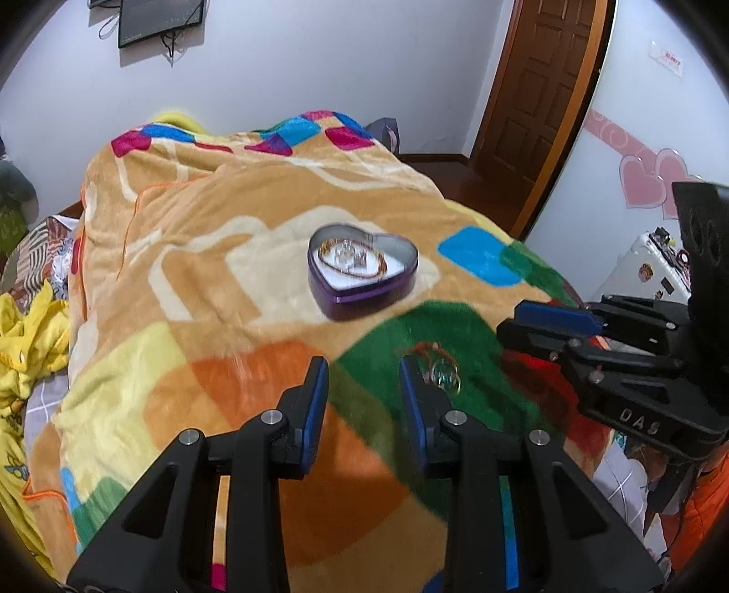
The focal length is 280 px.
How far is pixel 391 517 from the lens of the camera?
11.7 centimetres

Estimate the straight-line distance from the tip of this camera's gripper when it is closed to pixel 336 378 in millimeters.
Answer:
66

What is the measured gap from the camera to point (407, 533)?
0.11 metres

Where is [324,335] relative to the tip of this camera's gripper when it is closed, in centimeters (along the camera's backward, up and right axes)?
(-8.3, 0.3, -3.1)

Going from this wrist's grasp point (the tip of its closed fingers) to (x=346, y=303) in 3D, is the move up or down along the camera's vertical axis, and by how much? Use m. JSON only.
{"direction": "up", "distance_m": 0.028}

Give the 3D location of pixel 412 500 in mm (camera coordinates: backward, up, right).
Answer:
(-128, -118, 27)

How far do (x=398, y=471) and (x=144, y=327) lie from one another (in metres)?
0.23

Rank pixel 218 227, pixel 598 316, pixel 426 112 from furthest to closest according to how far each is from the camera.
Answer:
pixel 426 112 → pixel 218 227 → pixel 598 316

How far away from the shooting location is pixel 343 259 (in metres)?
0.25

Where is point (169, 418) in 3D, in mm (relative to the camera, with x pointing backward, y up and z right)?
(-115, -68, -107)

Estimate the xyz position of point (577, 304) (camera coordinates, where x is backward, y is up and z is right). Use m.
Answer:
(-0.284, -0.014, 0.272)

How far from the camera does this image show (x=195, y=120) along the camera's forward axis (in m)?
0.97

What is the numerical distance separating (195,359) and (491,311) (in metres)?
0.24

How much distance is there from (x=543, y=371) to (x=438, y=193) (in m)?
0.50

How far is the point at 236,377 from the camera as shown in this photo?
6.68 inches

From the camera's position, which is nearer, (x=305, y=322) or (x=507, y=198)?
(x=305, y=322)

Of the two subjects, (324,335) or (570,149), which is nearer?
(324,335)

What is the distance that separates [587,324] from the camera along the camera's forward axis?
125mm

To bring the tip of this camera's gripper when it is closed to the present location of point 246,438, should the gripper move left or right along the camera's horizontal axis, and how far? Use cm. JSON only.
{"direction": "left", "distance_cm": 3.3}

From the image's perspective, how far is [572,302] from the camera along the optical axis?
28.2 centimetres

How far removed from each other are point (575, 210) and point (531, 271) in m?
0.94

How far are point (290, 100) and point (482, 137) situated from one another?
1.45 meters

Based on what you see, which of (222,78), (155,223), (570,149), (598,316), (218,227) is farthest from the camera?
(222,78)

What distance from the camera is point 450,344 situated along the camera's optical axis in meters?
0.22

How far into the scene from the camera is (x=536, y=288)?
0.916 ft

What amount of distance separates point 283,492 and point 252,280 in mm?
182

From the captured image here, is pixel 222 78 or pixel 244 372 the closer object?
pixel 244 372
